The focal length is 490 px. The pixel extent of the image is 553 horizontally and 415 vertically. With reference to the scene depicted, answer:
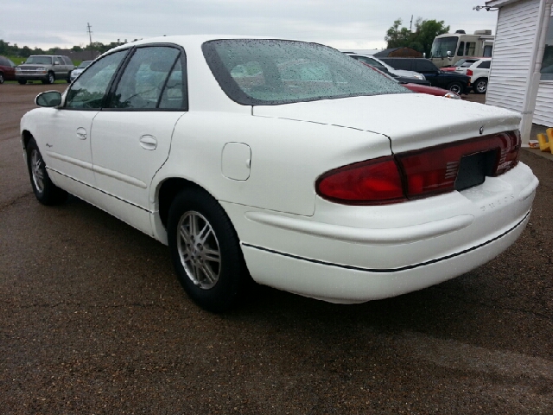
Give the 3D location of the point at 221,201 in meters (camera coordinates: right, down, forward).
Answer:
(-0.27, -0.03, 2.39)

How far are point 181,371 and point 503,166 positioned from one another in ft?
6.33

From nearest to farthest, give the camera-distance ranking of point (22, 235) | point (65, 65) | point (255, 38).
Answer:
point (255, 38) < point (22, 235) < point (65, 65)

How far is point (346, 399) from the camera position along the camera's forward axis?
212 cm

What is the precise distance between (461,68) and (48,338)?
24.5 m

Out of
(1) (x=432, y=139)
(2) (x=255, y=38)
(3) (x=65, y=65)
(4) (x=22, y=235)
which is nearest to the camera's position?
(1) (x=432, y=139)

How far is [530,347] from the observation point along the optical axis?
2477 millimetres

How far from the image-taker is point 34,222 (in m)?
4.42

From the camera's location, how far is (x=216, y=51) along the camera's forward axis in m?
2.81

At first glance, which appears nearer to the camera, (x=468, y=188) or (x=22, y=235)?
(x=468, y=188)

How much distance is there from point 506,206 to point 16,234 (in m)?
3.70

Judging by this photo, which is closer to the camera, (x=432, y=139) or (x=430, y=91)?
(x=432, y=139)

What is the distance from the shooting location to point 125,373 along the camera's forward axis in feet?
7.55

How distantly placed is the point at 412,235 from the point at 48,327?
6.53 ft

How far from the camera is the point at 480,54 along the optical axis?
93.1 ft

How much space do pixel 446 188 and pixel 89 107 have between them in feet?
8.69

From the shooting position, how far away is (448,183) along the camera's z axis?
85.7 inches

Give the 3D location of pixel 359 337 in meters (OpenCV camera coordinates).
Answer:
(0.44, 0.68, 2.59)

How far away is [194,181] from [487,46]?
29944 mm

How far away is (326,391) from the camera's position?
2.18 meters

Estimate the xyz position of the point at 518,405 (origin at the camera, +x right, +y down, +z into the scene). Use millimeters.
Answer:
(1013, 829, 2064)

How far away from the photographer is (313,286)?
2.18 m
